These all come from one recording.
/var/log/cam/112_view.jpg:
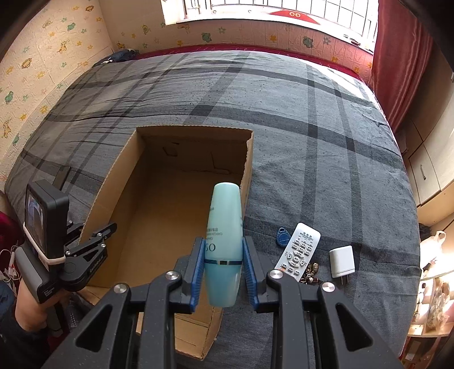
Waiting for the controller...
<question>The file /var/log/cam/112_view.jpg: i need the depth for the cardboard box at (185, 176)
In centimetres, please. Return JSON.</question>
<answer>{"result_cm": 35.4}</answer>
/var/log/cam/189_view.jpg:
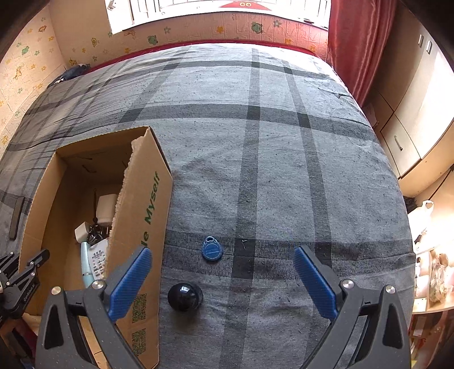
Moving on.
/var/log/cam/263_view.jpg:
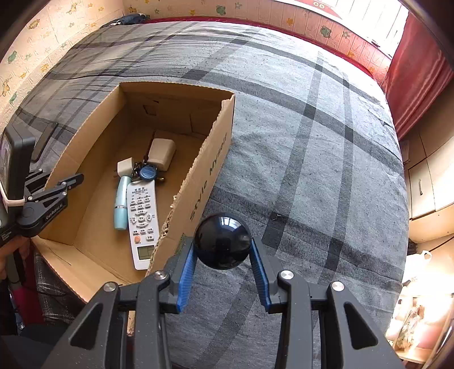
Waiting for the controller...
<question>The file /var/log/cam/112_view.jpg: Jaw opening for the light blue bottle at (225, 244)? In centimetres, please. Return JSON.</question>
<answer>{"result_cm": 2.4}</answer>
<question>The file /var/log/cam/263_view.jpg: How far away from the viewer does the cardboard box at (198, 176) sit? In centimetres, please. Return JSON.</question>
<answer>{"result_cm": 17.6}</answer>
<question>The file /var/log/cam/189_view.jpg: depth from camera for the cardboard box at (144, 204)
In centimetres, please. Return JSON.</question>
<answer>{"result_cm": 17.7}</answer>
